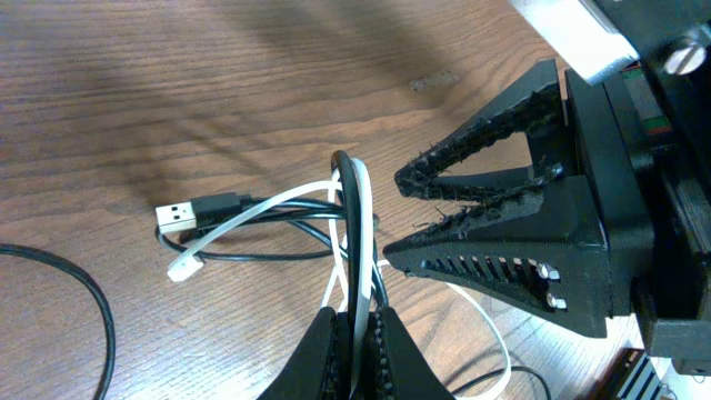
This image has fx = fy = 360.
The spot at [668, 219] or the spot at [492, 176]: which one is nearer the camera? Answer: The spot at [668, 219].
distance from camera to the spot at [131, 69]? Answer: 26.4cm.
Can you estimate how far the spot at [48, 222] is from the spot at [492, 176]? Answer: 26.2cm.
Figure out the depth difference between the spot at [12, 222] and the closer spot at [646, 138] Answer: 11.3cm.
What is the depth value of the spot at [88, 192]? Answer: 23.4cm.
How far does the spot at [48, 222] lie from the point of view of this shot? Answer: 22.1cm.
